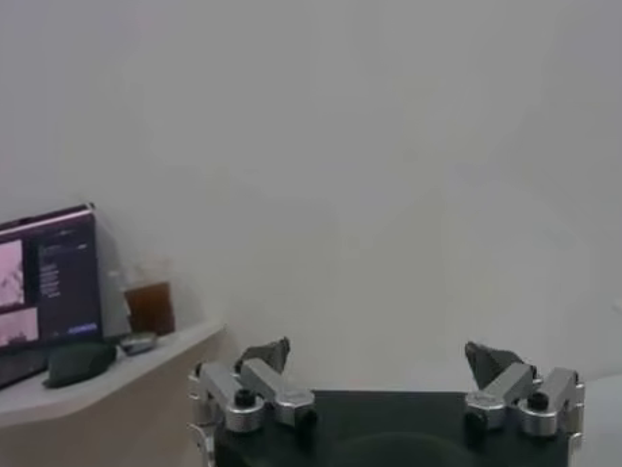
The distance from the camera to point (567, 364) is 65.9 cm.
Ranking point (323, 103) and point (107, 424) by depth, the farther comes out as point (107, 424).
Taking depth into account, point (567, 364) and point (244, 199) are 59.1 cm apart.
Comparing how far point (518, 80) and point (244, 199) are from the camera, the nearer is point (518, 80).
